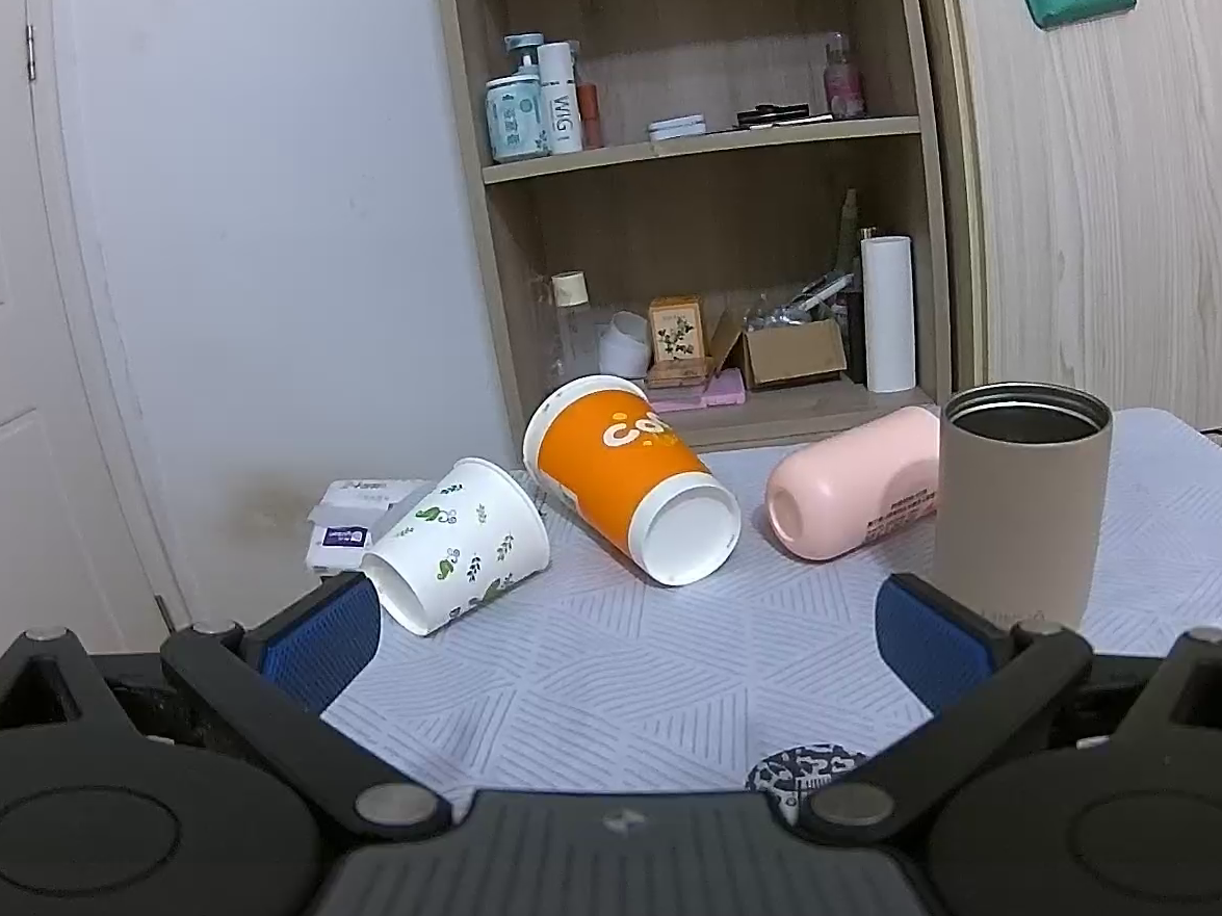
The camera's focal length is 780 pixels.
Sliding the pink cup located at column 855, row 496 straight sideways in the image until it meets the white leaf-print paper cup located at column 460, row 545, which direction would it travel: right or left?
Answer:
Left
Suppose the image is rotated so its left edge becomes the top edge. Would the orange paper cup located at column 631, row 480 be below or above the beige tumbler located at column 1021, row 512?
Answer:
Above
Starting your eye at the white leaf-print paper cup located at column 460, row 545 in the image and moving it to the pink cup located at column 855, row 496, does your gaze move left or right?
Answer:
Right
